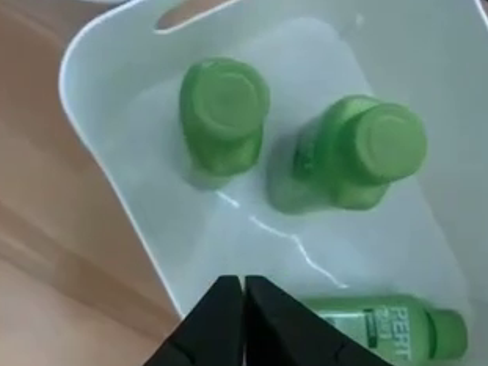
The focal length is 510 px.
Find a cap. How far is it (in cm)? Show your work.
Location: (444, 319)
Opposite edges: (447, 310), (447, 358)
Span in the image = 358 - 310 = 48 px
Actual span: about 2.1 cm
Depth = focal length * actual span / span in the image = 510 * 2.1 / 48 = 22.3 cm
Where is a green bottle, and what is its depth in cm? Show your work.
Location: (225, 88)
Opposite edges: (181, 123), (262, 123)
Span in the image = 262 - 181 = 81 px
Actual span: about 2.3 cm
Depth = focal length * actual span / span in the image = 510 * 2.3 / 81 = 14.5 cm
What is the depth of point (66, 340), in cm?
23.4
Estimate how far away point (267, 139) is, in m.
0.243
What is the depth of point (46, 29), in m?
0.237
